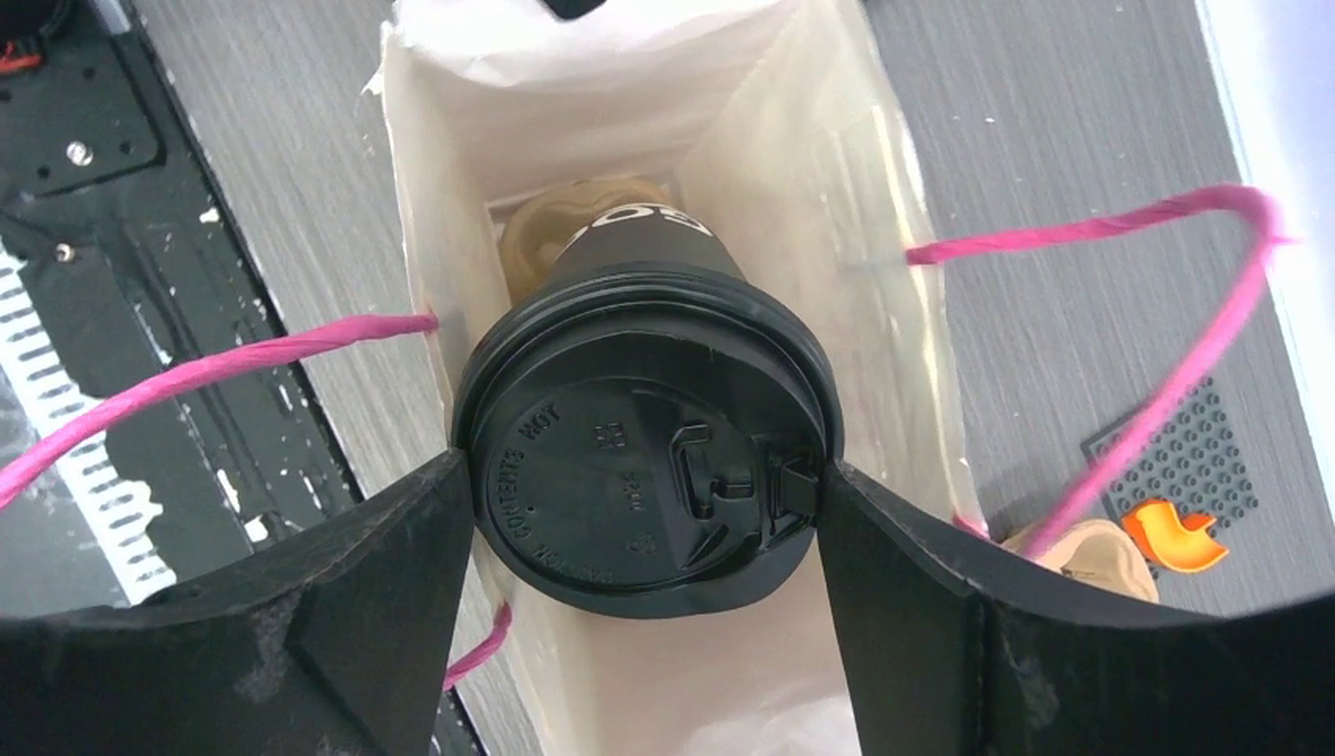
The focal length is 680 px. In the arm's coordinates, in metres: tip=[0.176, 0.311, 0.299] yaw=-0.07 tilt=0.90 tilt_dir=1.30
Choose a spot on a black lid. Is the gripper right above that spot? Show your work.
Black lid: pixel (650, 433)
Where the gripper would land: (645, 469)
Offset right in the picture ≈ -0.003 m
Offset up in the picture ≈ 0.009 m
Picture right, in the arm's axes = (cos(yaw), sin(yaw)) = (cos(-0.07), sin(-0.07)) = (0.998, -0.070)
Picture up, in the arm's axes = (-sin(yaw), cos(yaw)) = (0.070, 0.998)
Move = offset right × picture right + offset up × picture up = -0.003 × (0.998, -0.070) + 0.009 × (0.070, 0.998) = (-0.002, 0.009) m
Goal = tip + move = (0.176, 0.311) + (-0.002, 0.009) = (0.174, 0.320) m
Length of the move = √((-0.002)² + 0.009²) = 0.009 m
Lined up (within 0.02 m)? 0.009 < 0.02, so yes
